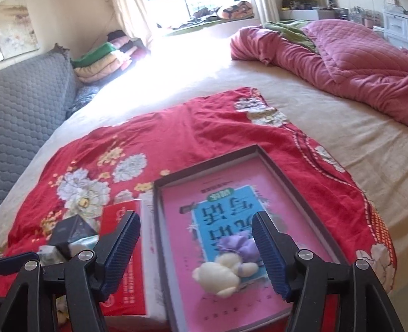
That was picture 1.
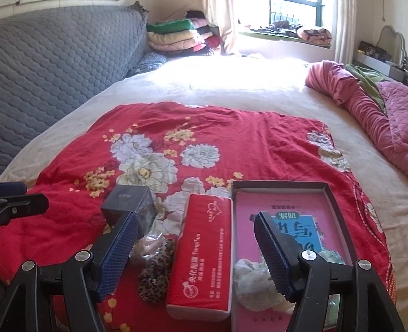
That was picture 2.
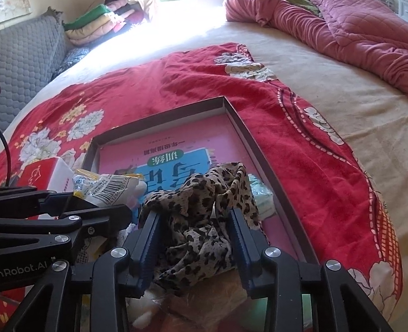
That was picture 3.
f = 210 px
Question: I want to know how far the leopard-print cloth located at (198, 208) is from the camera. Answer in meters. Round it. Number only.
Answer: 0.12

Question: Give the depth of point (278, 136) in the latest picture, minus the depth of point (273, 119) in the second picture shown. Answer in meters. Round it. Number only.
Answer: -0.42

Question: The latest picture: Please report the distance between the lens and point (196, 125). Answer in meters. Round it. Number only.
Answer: 0.31

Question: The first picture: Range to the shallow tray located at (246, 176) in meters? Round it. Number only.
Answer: 0.39

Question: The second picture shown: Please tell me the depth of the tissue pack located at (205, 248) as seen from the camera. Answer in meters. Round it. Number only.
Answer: 0.25

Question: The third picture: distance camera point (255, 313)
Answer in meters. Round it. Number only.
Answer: 0.11

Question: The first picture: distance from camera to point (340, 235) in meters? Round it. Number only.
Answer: 0.24

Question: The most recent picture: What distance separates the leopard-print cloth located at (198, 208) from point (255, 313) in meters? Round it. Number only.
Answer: 0.08

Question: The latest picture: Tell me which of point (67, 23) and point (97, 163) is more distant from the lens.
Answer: point (67, 23)

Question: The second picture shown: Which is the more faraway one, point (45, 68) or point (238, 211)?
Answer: point (45, 68)

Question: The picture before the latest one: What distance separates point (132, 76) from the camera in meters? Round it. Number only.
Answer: 1.26

